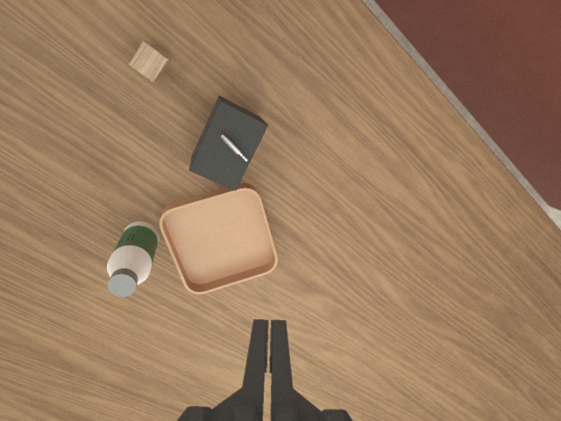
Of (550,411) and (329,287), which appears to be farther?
(550,411)

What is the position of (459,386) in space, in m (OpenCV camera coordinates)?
(0.383, 0.376, 0.775)

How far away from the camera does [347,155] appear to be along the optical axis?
53.8 cm

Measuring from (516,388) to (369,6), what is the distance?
3.489 ft

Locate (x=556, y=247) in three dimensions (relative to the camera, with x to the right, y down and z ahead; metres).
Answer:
(0.517, 0.070, 0.680)

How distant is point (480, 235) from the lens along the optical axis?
637 millimetres

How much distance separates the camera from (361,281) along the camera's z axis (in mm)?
627

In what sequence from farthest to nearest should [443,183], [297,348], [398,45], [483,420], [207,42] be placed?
[483,420] → [297,348] → [443,183] → [398,45] → [207,42]

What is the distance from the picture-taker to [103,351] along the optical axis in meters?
0.58

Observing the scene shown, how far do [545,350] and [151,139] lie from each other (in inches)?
35.25

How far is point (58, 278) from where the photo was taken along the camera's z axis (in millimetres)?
525

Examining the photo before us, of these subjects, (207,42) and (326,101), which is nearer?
(207,42)

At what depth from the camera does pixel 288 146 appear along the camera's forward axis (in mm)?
516

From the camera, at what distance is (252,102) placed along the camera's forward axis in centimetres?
48.5

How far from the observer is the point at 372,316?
0.66 meters

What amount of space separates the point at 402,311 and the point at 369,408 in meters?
0.24
